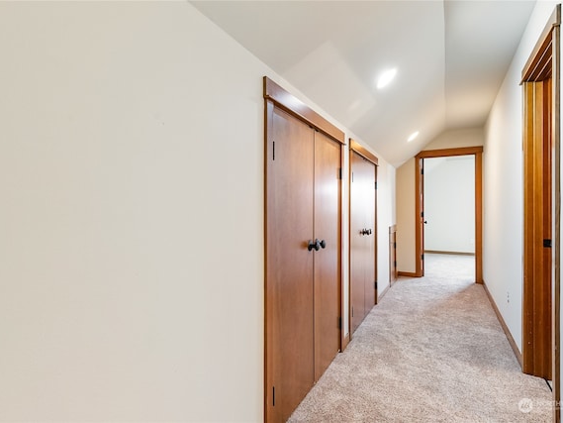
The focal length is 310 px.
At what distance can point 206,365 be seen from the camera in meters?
1.16

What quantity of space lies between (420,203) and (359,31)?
412cm

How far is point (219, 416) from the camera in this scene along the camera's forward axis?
1221 mm

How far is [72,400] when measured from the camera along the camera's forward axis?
73cm

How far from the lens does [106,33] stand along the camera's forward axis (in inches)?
31.6

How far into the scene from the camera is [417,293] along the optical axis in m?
4.26

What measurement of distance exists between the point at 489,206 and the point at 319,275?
317 cm

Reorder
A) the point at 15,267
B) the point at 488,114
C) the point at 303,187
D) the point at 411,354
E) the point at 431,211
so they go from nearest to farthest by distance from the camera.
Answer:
the point at 15,267, the point at 303,187, the point at 411,354, the point at 488,114, the point at 431,211

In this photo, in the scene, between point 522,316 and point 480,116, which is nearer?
point 522,316

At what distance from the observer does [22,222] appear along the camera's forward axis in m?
0.64

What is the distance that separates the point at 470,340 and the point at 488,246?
6.45 ft

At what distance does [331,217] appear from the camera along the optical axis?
236 centimetres

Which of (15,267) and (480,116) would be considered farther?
(480,116)

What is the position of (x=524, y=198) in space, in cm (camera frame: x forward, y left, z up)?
(215, -166, 9)

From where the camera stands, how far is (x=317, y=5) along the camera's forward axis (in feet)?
4.50

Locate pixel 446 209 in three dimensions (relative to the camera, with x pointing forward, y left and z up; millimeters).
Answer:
(8213, -4323, 49)

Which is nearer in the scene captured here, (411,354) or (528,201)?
(528,201)

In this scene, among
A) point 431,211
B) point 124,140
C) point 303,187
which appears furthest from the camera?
point 431,211

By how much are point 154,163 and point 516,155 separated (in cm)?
270

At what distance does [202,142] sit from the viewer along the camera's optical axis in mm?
1144

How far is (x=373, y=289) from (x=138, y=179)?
10.8 ft

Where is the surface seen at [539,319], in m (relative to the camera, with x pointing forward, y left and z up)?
(2.07, -1.69, -0.71)

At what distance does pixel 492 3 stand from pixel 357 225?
185 cm
